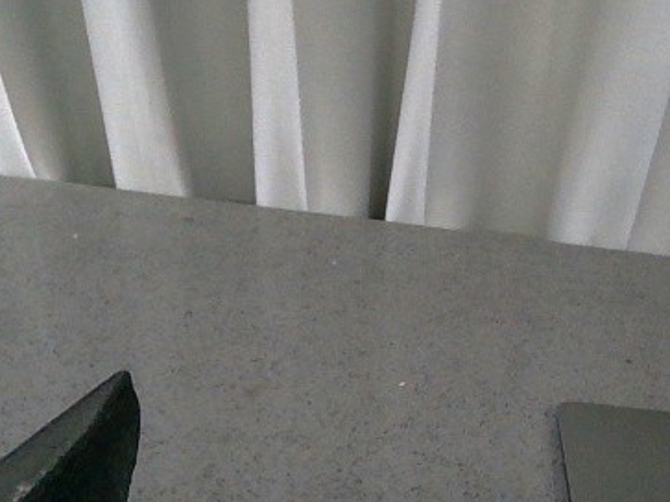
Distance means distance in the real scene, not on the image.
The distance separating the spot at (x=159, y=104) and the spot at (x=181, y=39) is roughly 6 centimetres.
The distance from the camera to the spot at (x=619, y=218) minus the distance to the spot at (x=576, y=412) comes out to 17 centimetres.
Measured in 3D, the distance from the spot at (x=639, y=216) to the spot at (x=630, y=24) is 17 centimetres.
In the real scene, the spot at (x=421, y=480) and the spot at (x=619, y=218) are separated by 34 centimetres, point to point.
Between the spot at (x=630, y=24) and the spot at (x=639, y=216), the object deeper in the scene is the spot at (x=639, y=216).
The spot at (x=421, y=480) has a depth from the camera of 44 centimetres.
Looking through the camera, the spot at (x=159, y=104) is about 66 centimetres away.
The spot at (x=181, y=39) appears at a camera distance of 64 centimetres.
